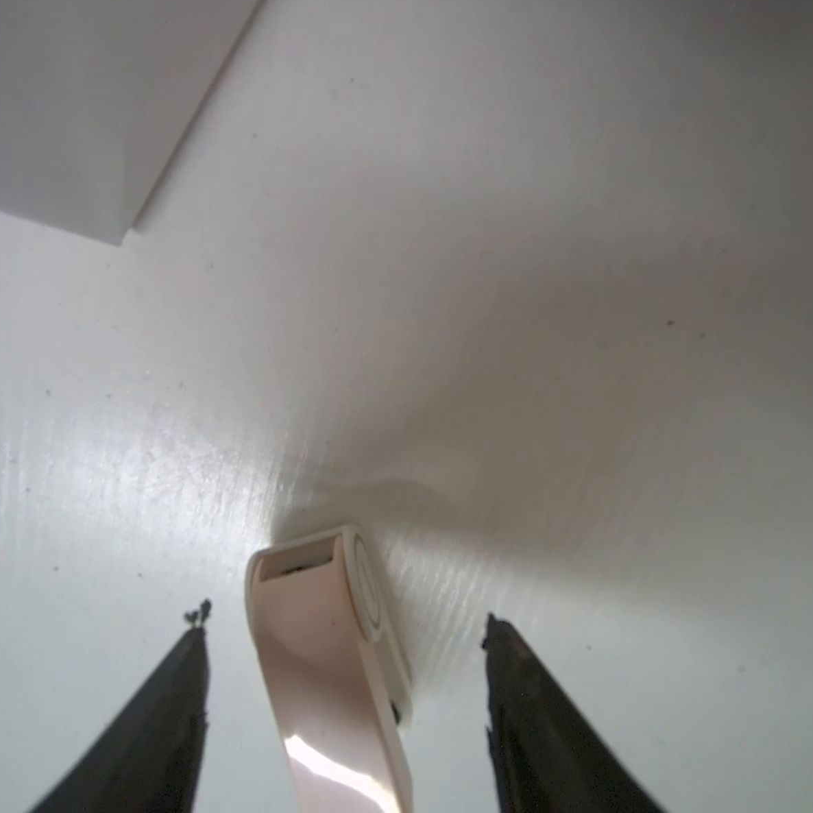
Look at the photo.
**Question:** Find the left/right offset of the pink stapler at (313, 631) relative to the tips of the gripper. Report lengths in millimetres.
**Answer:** left: 6 mm

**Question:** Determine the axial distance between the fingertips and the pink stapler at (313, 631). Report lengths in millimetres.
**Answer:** 6 mm

